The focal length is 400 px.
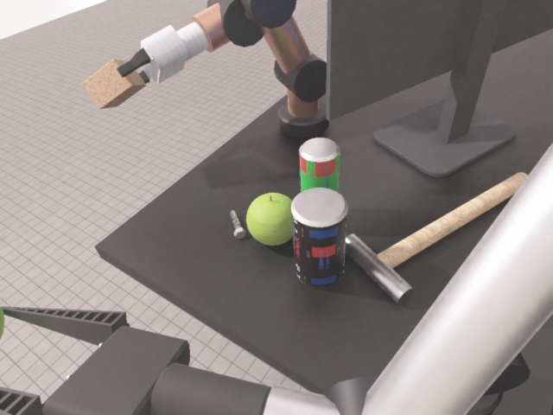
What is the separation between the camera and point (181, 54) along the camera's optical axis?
1.919ft

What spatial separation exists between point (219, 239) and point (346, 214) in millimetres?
224

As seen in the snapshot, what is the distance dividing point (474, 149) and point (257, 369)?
97.5 centimetres

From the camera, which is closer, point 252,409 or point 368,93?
point 252,409

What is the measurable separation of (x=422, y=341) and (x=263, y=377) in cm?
118.0

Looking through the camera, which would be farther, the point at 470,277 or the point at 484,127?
the point at 484,127

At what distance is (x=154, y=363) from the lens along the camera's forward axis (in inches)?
11.41

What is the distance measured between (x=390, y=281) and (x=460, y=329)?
29.3cm

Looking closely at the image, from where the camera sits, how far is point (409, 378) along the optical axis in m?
0.22

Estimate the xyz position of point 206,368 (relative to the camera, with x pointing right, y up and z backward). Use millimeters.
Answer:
(-235, -537, -1326)

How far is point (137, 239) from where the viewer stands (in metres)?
0.61

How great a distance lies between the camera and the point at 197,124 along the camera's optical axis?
2481mm

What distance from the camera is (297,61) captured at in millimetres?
684

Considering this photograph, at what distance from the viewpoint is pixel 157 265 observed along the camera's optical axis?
0.57m

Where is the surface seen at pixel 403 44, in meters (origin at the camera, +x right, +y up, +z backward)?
(0.177, 0.226, -0.552)

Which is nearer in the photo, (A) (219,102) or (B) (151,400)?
(B) (151,400)

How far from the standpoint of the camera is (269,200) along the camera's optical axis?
1.800ft
